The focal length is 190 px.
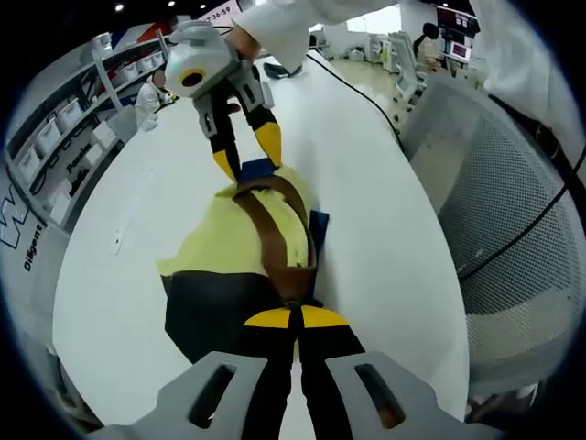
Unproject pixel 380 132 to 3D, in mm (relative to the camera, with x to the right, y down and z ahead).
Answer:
(173, -181, 350)

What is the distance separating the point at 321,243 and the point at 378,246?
67 millimetres

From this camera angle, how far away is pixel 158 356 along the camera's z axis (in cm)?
15.0

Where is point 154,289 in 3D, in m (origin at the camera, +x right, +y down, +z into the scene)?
(-0.204, 0.100, 0.208)

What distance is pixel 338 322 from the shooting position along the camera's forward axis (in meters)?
0.09

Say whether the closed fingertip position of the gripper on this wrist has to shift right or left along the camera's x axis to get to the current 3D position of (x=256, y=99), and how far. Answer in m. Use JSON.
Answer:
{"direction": "left", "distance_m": 0.040}

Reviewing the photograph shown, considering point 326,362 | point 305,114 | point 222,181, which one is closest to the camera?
point 326,362

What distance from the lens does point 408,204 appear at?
236 millimetres

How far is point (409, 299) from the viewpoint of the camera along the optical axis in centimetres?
16.7

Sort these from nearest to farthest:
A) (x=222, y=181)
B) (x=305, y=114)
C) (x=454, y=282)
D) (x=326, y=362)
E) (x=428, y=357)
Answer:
(x=326, y=362) < (x=428, y=357) < (x=454, y=282) < (x=222, y=181) < (x=305, y=114)

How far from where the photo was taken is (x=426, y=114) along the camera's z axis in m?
0.25

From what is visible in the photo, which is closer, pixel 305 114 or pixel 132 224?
pixel 132 224

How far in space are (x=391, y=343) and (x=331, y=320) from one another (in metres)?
0.12

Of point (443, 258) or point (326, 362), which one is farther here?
point (443, 258)

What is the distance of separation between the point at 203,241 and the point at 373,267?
0.697 ft

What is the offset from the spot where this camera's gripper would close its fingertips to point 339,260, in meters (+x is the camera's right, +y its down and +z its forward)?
(0.049, -0.005, 0.084)

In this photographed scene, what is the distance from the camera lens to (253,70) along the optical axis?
170 mm

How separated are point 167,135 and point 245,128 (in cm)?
40.2

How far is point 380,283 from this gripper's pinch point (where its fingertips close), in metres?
0.11

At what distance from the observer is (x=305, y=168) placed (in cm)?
30.8

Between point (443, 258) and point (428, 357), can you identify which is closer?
point (428, 357)

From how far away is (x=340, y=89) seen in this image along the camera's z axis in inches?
21.71

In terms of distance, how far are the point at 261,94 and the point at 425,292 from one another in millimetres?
275

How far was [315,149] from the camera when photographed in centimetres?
33.5

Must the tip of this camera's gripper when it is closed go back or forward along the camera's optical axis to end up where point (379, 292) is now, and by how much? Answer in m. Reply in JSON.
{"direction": "forward", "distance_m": 0.055}

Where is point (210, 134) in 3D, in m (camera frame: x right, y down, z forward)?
(-0.108, -0.105, 0.206)
